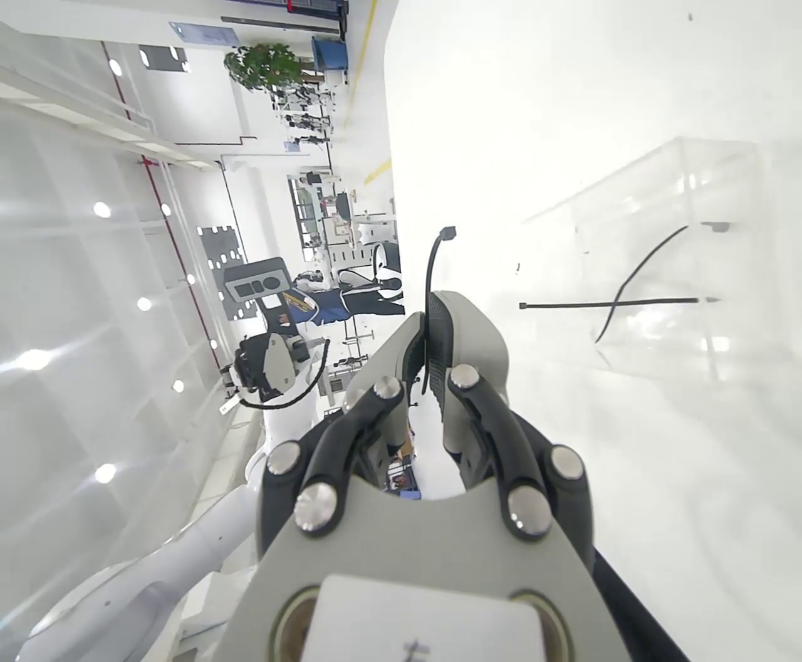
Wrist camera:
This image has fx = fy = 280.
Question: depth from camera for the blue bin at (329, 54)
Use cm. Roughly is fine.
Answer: It's roughly 395 cm from the lens.

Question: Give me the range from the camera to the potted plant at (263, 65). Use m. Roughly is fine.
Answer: Looks like 4.01 m.

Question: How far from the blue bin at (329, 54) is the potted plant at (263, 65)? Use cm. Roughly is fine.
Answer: It comes to 98 cm.

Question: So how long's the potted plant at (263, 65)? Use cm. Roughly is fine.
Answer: Somewhere around 104 cm.

